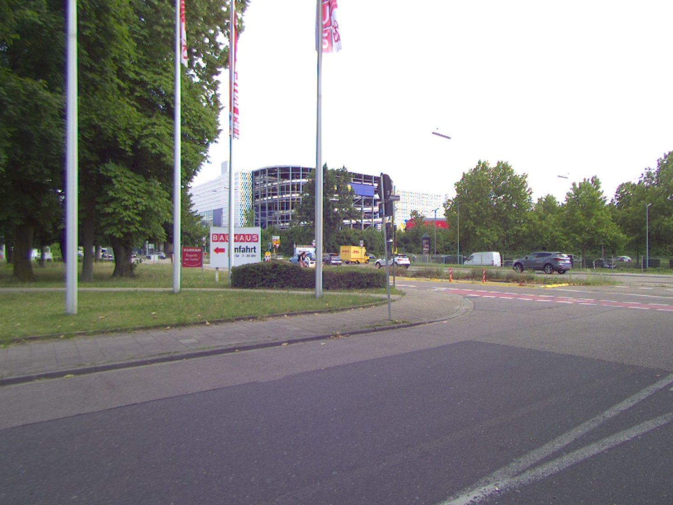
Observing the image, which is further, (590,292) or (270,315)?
(590,292)

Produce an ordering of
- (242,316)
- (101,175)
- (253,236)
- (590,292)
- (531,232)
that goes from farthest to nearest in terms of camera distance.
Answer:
(531,232), (253,236), (101,175), (590,292), (242,316)

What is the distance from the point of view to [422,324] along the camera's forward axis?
952 cm

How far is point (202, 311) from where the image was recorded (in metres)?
9.73

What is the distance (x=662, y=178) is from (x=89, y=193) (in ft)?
251

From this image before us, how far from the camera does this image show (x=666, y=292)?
1571 centimetres

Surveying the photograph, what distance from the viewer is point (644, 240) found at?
224 ft

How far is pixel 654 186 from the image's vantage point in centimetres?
6650

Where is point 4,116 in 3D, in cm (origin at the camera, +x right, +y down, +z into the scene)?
(-994, -392, 1390)

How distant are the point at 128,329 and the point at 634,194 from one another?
82089 millimetres

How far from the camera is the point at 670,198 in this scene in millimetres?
65964

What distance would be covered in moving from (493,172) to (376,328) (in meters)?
64.7

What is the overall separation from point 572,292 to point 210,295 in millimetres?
12422

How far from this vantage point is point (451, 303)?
42.7 ft

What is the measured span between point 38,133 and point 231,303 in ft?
28.8

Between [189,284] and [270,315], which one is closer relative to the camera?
[270,315]

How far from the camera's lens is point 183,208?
1019 inches

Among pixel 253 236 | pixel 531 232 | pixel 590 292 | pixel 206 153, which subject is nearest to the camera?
pixel 590 292

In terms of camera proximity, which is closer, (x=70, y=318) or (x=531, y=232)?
(x=70, y=318)

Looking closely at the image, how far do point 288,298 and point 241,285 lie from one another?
178 inches

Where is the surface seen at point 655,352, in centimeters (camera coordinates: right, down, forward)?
(468, 141, 649)

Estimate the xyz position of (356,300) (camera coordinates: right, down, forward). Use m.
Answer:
(0.56, 1.25, 12.31)

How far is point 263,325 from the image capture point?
9.16 metres
